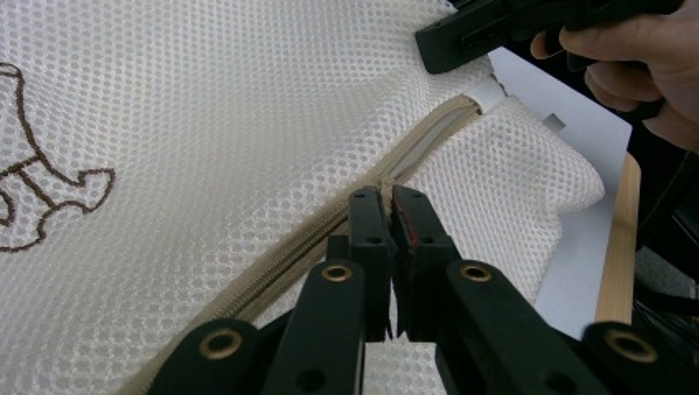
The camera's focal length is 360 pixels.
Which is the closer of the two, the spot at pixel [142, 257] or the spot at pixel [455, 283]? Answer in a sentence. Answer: Comparing the spot at pixel [142, 257] and the spot at pixel [455, 283], the smaller distance from the camera belongs to the spot at pixel [455, 283].
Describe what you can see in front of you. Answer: A white mesh fabric bag with a beige zipper lies across a white surface with a wooden edge, and part of a brown stitched design shows on the left. Your black gripper jaws are at the zipper. At the upper right, a person's hand holds a black tool against the bag near the end of the zipper.
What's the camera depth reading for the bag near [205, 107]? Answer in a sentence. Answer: The bag near [205, 107] appears at a camera distance of 186 mm.
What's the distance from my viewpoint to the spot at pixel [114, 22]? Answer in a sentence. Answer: The spot at pixel [114, 22] is at a depth of 186 mm.
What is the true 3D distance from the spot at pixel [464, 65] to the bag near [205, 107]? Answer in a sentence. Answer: Measured point to point, the spot at pixel [464, 65] and the bag near [205, 107] are 141 mm apart.
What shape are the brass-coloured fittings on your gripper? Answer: Round, like small rings
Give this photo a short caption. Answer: Gripper at the zipper of a white mesh bag
